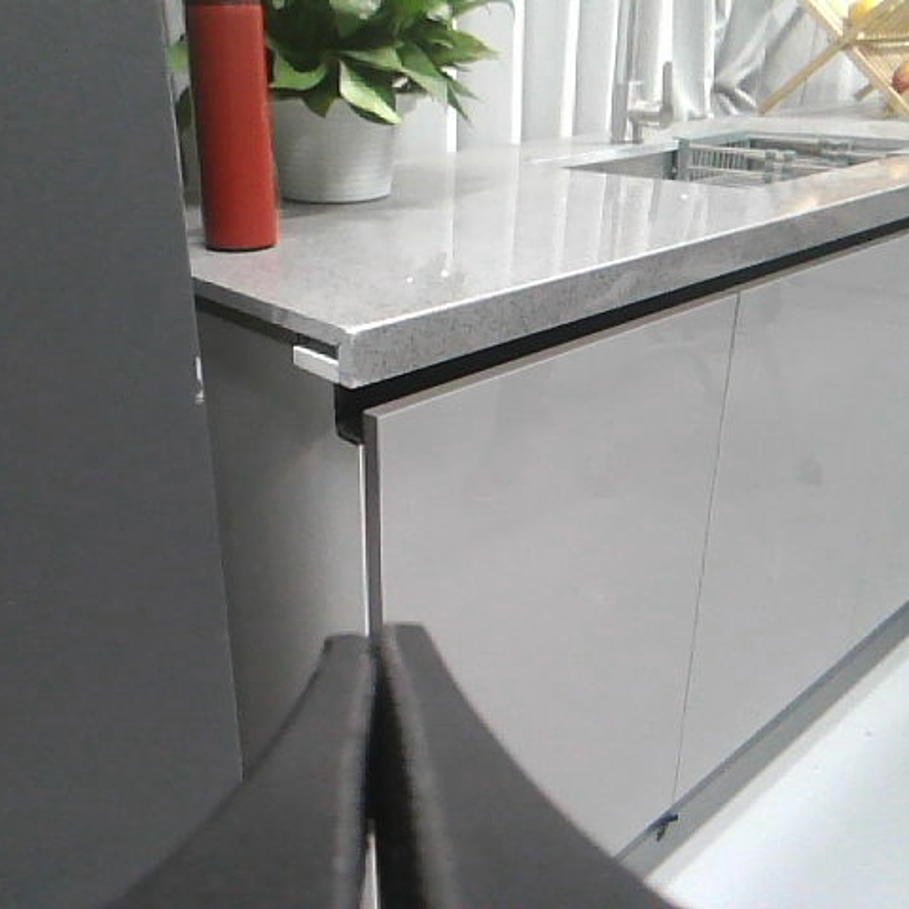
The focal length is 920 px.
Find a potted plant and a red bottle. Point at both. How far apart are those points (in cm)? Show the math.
Potted plant: at (341, 86), depth ≈ 96.1 cm
Red bottle: at (231, 124), depth ≈ 82.5 cm
Difference in the image plane ≈ 12.5 cm
Depth difference = 96.1 - 82.5 = 13.6 cm
Straight-line distance = √(difference in the image plane² + depth difference²) = √(12.5² + 13.6²) = 18.5 cm
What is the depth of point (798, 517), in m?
1.298
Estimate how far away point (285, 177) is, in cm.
110.3
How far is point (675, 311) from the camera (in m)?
0.925
